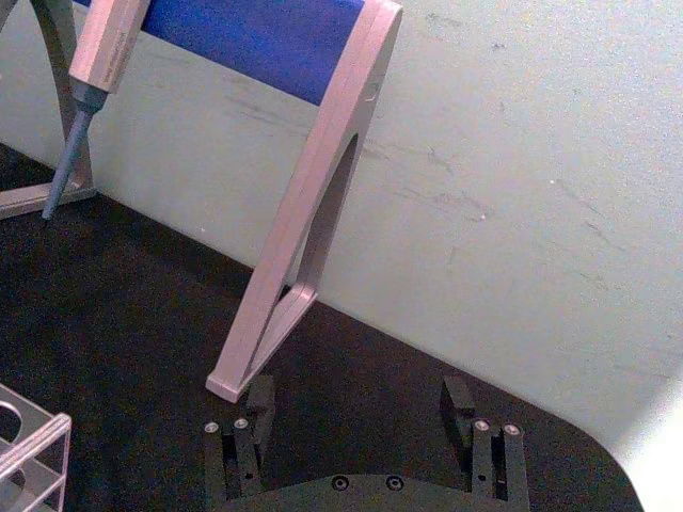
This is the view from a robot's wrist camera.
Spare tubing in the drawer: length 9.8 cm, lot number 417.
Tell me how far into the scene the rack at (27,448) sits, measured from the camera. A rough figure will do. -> ~15 cm
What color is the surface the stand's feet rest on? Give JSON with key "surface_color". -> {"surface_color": "black"}
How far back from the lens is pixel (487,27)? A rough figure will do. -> ~33 cm
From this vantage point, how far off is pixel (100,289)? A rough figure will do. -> ~35 cm
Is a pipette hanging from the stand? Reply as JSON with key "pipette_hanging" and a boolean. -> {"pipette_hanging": true}
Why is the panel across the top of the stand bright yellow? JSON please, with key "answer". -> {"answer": "The panel isn't yellow, it's blue."}
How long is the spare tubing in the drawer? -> The spare tubing is 9.8 cm long.
